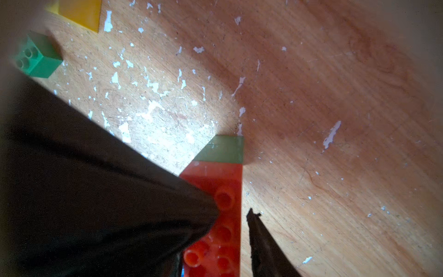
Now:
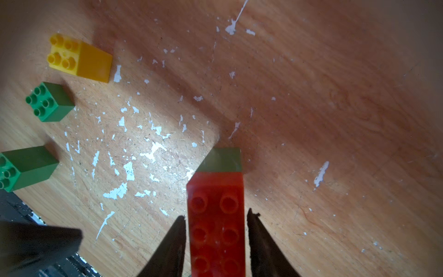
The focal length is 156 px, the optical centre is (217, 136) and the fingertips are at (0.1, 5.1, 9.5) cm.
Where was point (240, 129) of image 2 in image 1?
[245, 85]
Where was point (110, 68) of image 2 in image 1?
[99, 14]
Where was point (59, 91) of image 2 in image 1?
[43, 41]
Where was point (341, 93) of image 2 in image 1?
[361, 41]
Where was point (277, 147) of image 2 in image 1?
[285, 105]
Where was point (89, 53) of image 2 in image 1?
out of view
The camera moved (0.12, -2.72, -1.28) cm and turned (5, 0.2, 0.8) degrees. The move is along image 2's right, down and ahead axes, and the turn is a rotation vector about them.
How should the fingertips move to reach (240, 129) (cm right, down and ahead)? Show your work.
Match in image 1: (245, 85)
Lens distortion: small, but non-square pixels can throw off triangulation
Estimated depth ≈ 17.1 cm
Right of the camera = (x - centre x) * depth / focal length = (240 - 217) * 17.1 / 156 = 2.5 cm
Down from the camera = (y - centre y) * depth / focal length = (129 - 136) * 17.1 / 156 = -0.8 cm
From the fingertips = (right, down, depth) - fingertips = (2.5, -0.8, 17.1) - (0.1, 5.1, 9.5) = (2.4, -5.9, 7.6) cm
Would closing now pinch that exact spot? no
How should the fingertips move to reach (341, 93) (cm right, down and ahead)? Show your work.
Match in image 1: (361, 41)
Lens distortion: small
With the camera's turn undone = (361, 41) rotated by (-5, -0.2, -0.8) degrees = (352, 57)
Disparity in y = 57 - 93 = -36 px
Pixels from centre = 57 - 136 = -79 px
Depth = (focal length * move down - pixels from centre * move ahead) / disparity = (156 * (-2.72) - (-79) * (-1.28)) / (-36) = (-424.32 - 101.12) / (-36) = -525.44 / (-36) = 14.6 cm
Right of the camera ≈ 11.7 cm
Down from the camera ≈ -3.7 cm
From the fingertips = (right, down, depth) - fingertips = (11.7, -3.7, 14.6) - (0.1, 5.1, 9.5) = (11.6, -8.8, 5.1) cm
Would closing now pinch that exact spot? no
